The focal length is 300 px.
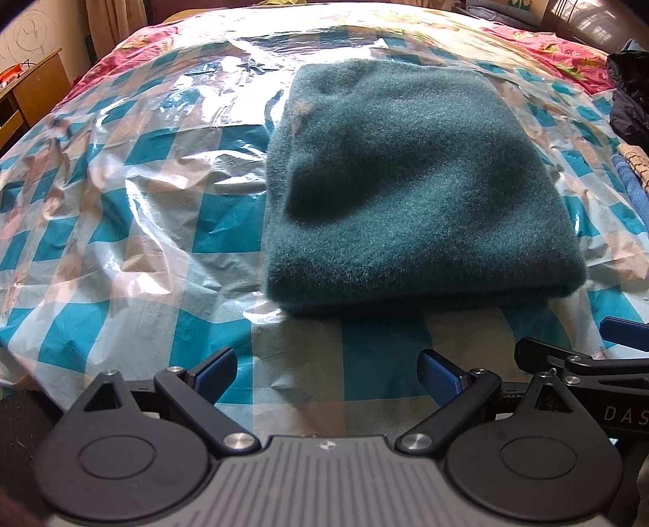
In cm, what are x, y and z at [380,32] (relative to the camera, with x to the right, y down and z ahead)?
(10.5, -49.4, 44.2)

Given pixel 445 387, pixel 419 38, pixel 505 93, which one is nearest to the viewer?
pixel 445 387

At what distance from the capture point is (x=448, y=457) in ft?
0.170

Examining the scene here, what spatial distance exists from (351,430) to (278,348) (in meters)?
0.065

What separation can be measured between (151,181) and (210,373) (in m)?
0.208

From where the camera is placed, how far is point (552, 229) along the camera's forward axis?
0.491ft

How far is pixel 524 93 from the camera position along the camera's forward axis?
354mm

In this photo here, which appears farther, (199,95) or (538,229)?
(199,95)

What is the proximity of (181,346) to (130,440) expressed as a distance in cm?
12.2

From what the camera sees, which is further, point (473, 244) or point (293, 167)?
point (293, 167)

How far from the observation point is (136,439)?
0.172ft

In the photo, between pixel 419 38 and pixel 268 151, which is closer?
pixel 268 151

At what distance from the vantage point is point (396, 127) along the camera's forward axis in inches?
7.37

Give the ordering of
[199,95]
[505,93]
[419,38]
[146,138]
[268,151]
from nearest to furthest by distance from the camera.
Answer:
1. [268,151]
2. [146,138]
3. [199,95]
4. [505,93]
5. [419,38]

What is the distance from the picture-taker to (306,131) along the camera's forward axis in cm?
18.2

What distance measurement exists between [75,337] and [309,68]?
302mm

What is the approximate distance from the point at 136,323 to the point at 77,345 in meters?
0.048

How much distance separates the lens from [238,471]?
0.050 metres

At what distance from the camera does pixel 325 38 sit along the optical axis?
423 millimetres

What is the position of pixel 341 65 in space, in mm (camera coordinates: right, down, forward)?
(13, -204, 233)

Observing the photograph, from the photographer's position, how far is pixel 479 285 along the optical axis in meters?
0.150

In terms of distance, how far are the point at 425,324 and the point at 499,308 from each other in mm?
55

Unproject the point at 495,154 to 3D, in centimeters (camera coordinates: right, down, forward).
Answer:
(11.3, -8.6, 16.9)
